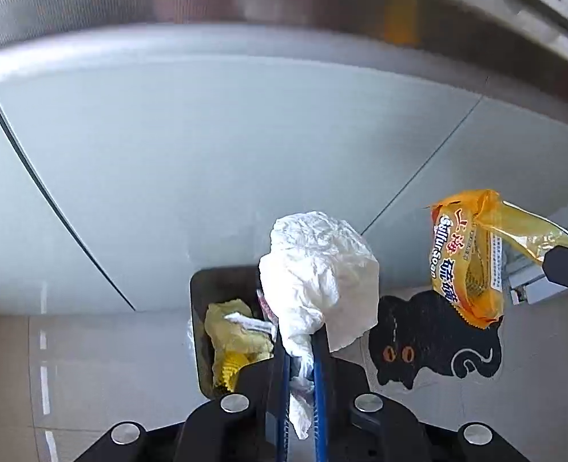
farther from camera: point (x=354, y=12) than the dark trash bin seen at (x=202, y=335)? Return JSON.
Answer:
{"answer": false}
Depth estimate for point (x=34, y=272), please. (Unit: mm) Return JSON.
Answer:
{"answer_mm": 450}
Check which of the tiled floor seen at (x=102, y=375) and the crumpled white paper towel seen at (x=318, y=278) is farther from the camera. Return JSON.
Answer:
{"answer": "tiled floor"}
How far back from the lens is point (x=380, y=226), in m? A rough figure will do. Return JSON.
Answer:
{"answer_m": 0.48}
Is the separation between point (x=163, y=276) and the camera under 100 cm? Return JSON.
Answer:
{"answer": true}
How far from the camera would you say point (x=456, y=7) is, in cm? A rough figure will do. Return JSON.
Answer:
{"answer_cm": 15}
